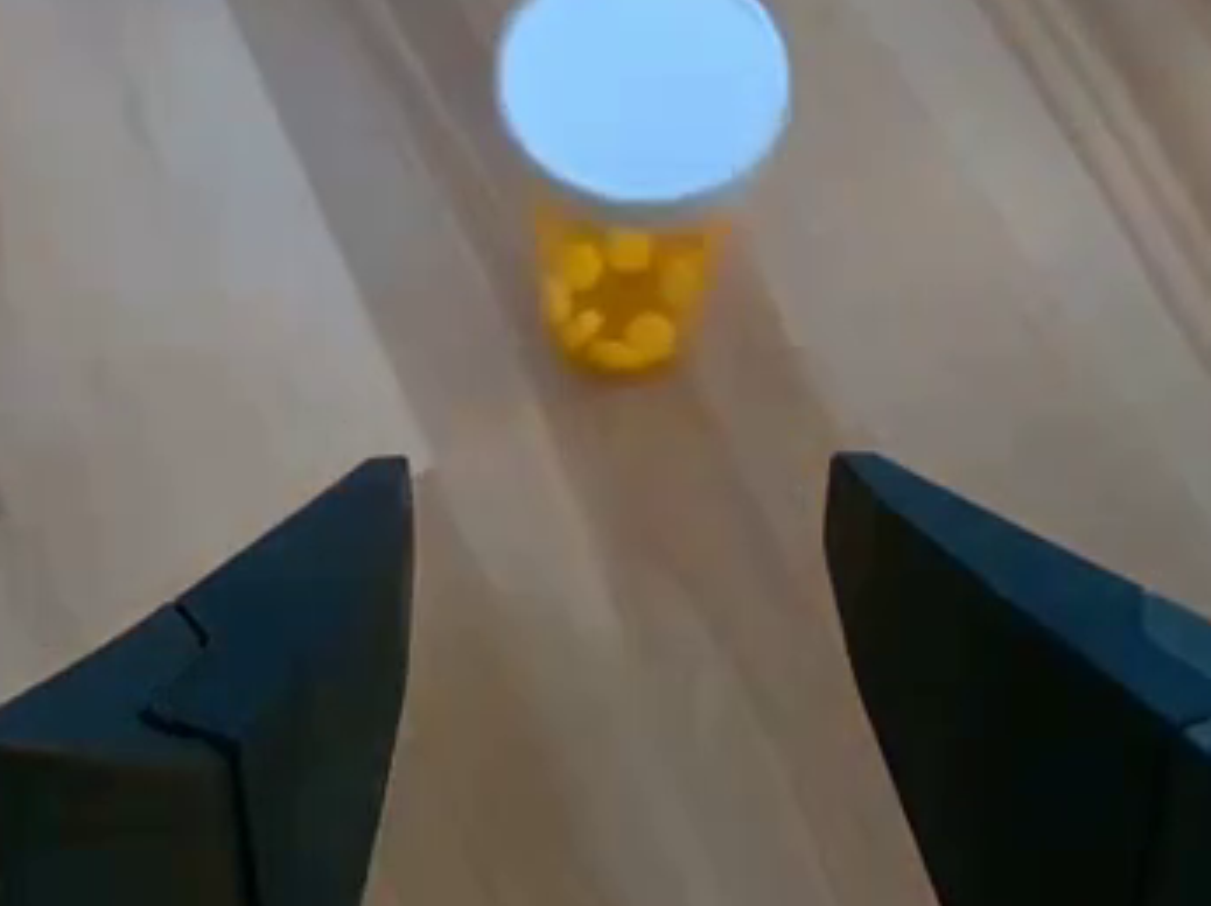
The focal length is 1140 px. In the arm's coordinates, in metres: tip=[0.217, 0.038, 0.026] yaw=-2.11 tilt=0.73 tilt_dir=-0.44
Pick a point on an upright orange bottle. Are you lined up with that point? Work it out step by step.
Upright orange bottle: pixel (638, 166)
Where the gripper would land if lowered straight down: (639, 563)
Offset right in the image ≈ 0.000 m
Offset up in the image ≈ 0.026 m
Image right, in the arm's axes = (cos(yaw), sin(yaw)) = (cos(-2.11), sin(-2.11)) = (-0.513, -0.858)
Image up, in the arm's axes = (-sin(yaw), cos(yaw)) = (0.858, -0.513)
Move = offset right × image right + offset up × image up = 0.000 × (-0.513, -0.858) + 0.026 × (0.858, -0.513) = (0.022, -0.013) m
Goal = tip + move = (0.217, 0.038) + (0.022, -0.013) = (0.239, 0.025) m
Distance to move = √(0.022² + (-0.013)²) = 0.026 m
Lined up (within 0.02 m)? 0.026 ≥ 0.02, so no
